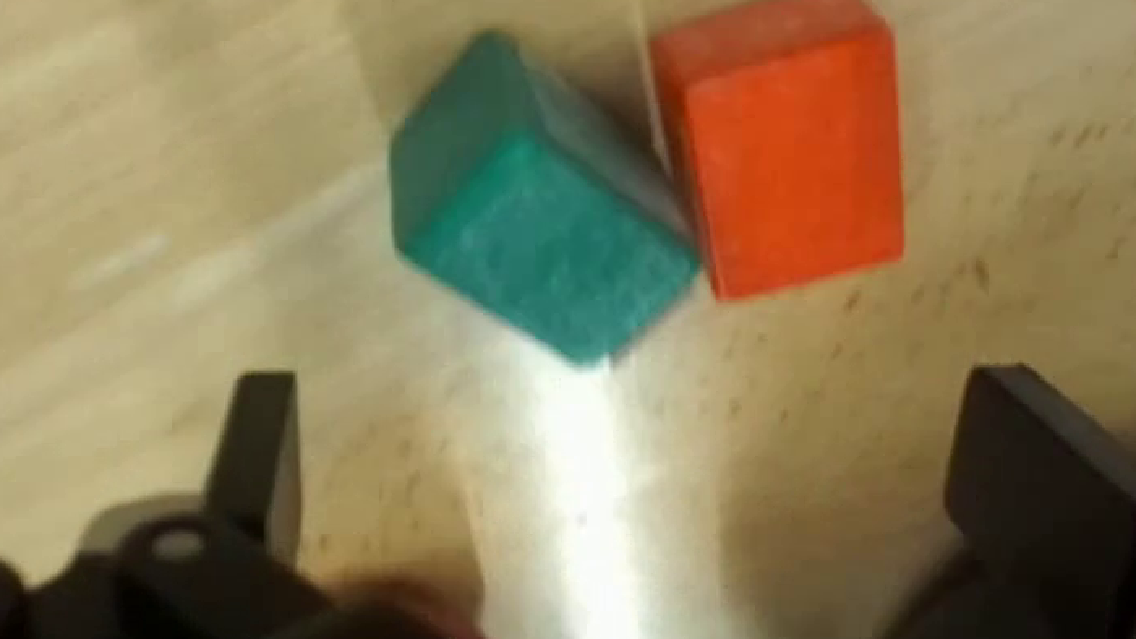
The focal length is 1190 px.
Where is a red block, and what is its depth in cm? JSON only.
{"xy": [793, 146], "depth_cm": 15.4}
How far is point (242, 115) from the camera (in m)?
0.170
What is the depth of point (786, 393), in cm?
21.1
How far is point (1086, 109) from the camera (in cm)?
18.0
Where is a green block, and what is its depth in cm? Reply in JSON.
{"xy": [545, 210], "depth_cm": 14.3}
